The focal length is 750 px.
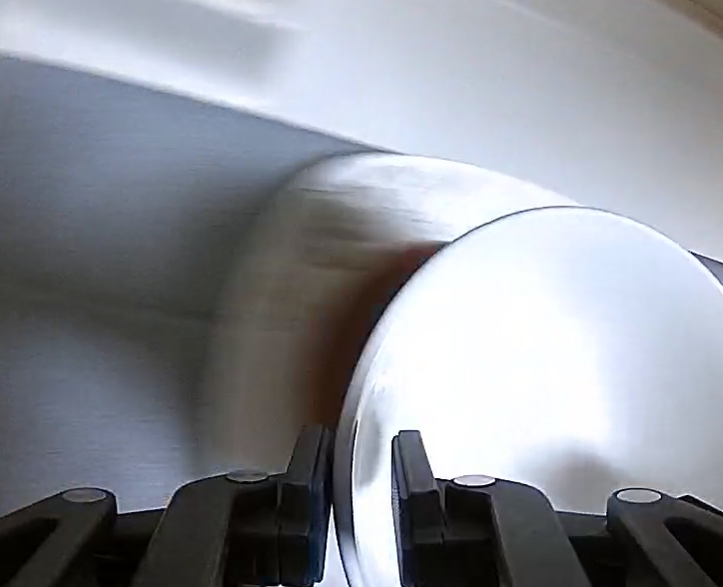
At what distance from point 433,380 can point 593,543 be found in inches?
3.26

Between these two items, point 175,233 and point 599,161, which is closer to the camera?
point 175,233

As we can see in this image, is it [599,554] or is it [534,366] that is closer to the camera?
[599,554]

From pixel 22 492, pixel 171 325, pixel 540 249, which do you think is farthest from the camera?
pixel 171 325

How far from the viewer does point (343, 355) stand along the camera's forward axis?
0.28 metres

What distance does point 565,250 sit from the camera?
0.17 m

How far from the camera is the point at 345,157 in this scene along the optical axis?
1.051 ft

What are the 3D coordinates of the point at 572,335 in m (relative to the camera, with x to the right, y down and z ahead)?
(0.052, 0.011, 0.180)

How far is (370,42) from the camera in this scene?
36.3 centimetres

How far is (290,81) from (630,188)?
19.3 centimetres

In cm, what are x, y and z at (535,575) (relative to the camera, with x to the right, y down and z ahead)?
(1.9, 3.1, 7.6)

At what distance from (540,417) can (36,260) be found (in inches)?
7.40

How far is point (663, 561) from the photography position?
3.02 inches

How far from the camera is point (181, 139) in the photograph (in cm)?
30.0

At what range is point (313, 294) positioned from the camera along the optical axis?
27.9 centimetres

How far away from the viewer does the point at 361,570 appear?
13.9 cm

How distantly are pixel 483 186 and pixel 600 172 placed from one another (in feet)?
0.35

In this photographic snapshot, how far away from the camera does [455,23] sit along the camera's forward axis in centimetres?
39.0

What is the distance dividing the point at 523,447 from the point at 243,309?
4.98 inches

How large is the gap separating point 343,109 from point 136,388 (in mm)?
162

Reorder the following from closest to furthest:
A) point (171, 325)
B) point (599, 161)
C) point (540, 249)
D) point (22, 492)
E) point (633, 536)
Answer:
point (633, 536) → point (540, 249) → point (22, 492) → point (171, 325) → point (599, 161)

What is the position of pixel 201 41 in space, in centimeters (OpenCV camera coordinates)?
(-6.5, -10.2, 28.8)

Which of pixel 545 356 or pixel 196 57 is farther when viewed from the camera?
pixel 196 57
